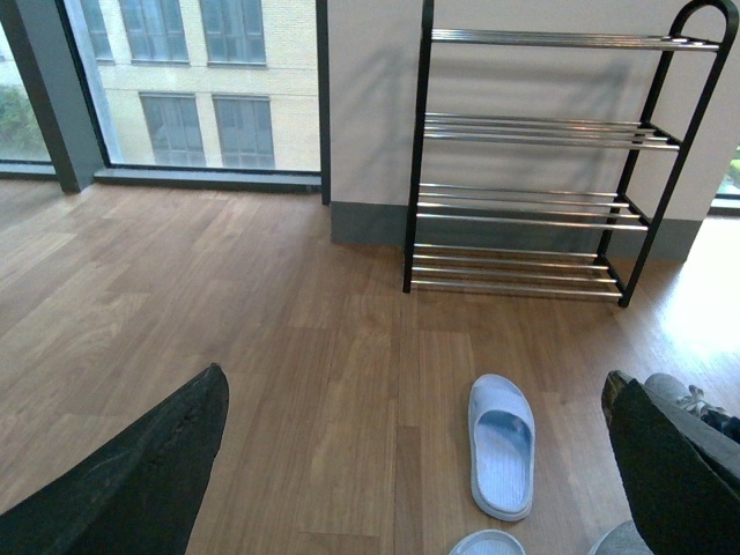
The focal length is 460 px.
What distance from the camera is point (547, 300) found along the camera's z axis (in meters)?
1.023

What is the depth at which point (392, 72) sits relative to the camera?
1035 mm

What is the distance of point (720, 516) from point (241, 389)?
782mm

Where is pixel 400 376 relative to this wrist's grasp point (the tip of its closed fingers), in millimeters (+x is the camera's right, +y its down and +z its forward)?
(46, 142, 716)

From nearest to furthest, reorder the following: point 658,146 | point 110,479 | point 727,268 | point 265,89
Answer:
point 110,479, point 658,146, point 727,268, point 265,89

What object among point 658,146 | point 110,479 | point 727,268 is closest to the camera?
point 110,479

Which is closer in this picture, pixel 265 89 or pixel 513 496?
pixel 513 496

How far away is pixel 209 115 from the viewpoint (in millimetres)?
1635

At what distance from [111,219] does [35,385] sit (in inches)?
27.89

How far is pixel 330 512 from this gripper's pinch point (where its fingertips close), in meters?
0.587

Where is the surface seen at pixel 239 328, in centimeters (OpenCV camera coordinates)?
(-25.9, 9.0, 92.5)

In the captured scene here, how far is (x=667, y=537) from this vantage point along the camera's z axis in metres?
0.078

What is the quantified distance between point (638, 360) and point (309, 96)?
126.5 cm

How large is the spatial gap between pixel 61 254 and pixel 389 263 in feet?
2.757

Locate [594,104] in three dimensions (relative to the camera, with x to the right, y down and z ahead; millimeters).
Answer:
(506, -402, 1029)

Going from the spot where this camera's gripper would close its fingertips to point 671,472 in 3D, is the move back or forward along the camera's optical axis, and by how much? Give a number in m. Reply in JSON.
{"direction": "back", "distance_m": 0.024}

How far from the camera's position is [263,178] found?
5.314 feet

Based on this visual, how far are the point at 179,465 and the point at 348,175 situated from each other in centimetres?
113.4

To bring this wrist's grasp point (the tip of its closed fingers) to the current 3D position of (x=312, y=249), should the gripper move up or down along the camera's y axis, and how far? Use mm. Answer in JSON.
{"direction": "up", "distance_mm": 112}

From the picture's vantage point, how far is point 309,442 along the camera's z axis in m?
0.703

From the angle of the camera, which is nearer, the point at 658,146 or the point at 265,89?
the point at 658,146

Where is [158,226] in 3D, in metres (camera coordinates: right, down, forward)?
(-0.607, -0.167, 1.329)

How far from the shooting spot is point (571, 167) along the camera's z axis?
3.678ft

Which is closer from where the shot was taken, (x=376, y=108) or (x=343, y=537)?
(x=343, y=537)

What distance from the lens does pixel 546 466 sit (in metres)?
0.677

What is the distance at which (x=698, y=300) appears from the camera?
1.030 metres

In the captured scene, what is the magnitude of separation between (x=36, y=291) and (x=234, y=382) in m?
0.587
